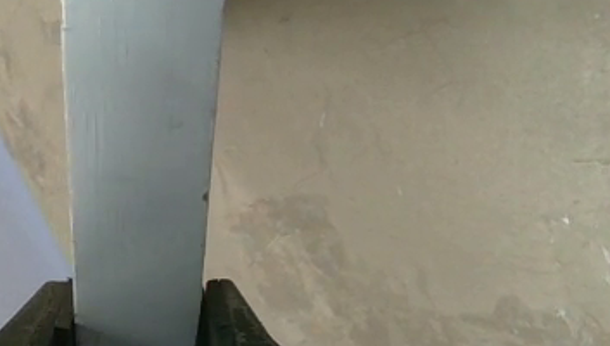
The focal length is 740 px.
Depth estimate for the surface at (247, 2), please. 381mm
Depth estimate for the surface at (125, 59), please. 91mm
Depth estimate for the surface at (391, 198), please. 377mm
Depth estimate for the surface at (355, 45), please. 354mm
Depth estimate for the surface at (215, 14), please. 90mm
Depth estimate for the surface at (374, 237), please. 394mm
